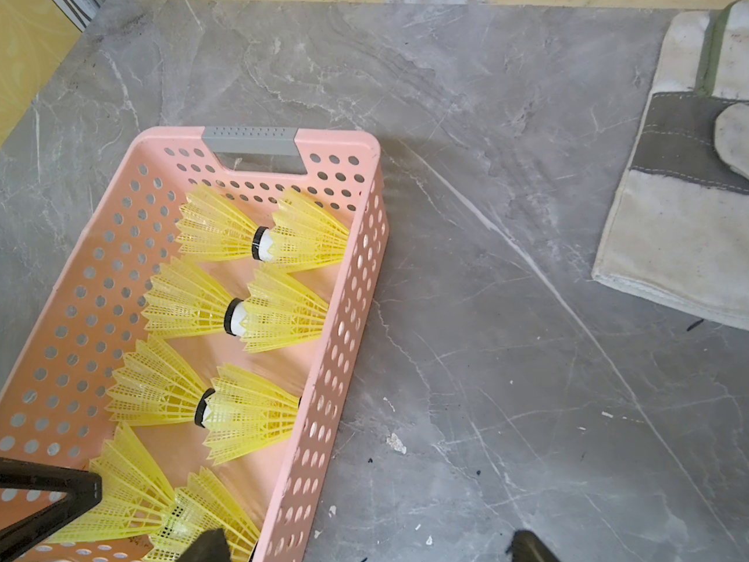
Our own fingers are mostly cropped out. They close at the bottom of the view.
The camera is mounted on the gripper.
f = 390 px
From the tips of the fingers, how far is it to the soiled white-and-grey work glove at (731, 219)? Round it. 32cm.
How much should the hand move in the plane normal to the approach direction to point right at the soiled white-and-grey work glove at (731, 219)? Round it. 25cm right / 3cm up.
